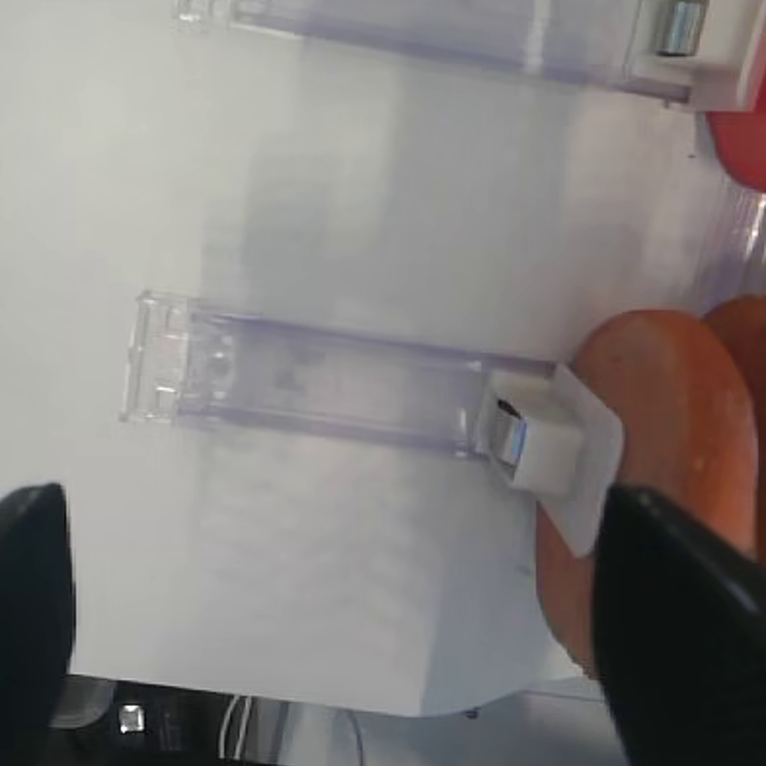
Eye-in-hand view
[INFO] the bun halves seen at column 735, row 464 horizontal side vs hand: Right
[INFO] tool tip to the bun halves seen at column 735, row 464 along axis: 0.073 m
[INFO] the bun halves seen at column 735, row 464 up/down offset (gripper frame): 0.036 m down
